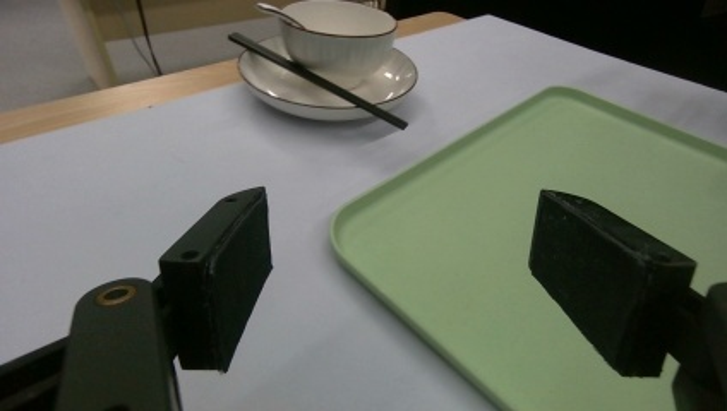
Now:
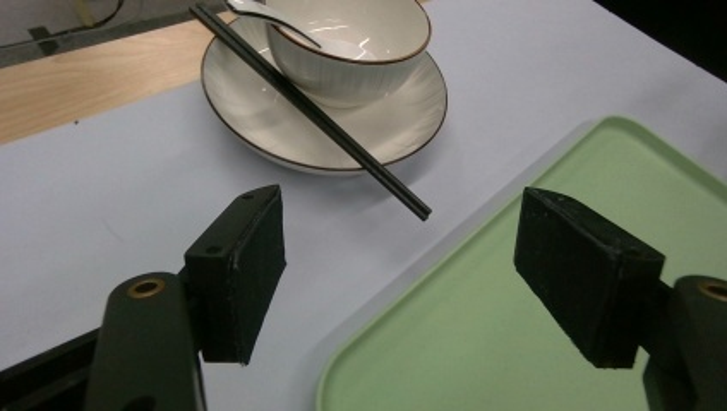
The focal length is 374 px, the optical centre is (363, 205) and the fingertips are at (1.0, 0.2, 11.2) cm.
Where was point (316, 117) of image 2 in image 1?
[320, 81]
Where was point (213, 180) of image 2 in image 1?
[247, 131]
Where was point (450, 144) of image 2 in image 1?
[425, 108]
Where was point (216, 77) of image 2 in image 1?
[248, 72]
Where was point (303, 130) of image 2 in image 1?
[312, 96]
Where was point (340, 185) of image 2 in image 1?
[341, 133]
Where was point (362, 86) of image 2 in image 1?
[351, 56]
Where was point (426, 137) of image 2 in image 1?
[404, 90]
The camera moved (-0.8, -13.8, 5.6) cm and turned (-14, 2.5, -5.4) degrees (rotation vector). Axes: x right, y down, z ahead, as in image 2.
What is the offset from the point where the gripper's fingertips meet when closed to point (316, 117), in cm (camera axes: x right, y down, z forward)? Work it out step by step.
Match in image 1: (320, 81)
Lens distortion: small
With the camera's turn undone = (320, 81) rotated by (14, -2.5, 5.4) degrees = (315, -38)
Disparity in y = -38 - 117 = -155 px
Pixels from centre = -38 - 205 = -243 px
Depth = (focal length * move down - pixels from centre * move ahead) / disparity = (374 * (-13.8) - (-243) * 5.6) / (-155) = (-5161.2 - (-1360.8)) / (-155) = -3800.4 / (-155) = 24.5 cm
Right of the camera = (x - centre x) * depth / focal length = (316 - 363) * 24.5 / 374 = -3.1 cm
Down from the camera = (y - centre y) * depth / focal length = (117 - 205) * 24.5 / 374 = -5.8 cm
From the fingertips = (right, down, depth) - fingertips = (-3.1, -5.8, 24.5) - (1.0, 0.2, 11.2) = (-4.1, -6.0, 13.3) cm
Between the fingers? no
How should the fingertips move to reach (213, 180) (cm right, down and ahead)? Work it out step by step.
Match in image 1: (247, 131)
Lens distortion: small
With the camera's turn undone = (247, 131) rotated by (14, -2.5, 5.4) degrees = (230, 14)
Disparity in y = 14 - 180 = -166 px
Pixels from centre = 14 - 205 = -191 px
Depth = (focal length * move down - pixels from centre * move ahead) / disparity = (374 * (-13.8) - (-191) * 5.6) / (-166) = (-5161.2 - (-1069.6)) / (-166) = -4091.6 / (-166) = 24.6 cm
Right of the camera = (x - centre x) * depth / focal length = (213 - 363) * 24.6 / 374 = -9.9 cm
Down from the camera = (y - centre y) * depth / focal length = (180 - 205) * 24.6 / 374 = -1.6 cm
From the fingertips = (right, down, depth) - fingertips = (-9.9, -1.6, 24.6) - (1.0, 0.2, 11.2) = (-10.9, -1.8, 13.4) cm
Between the fingers? no
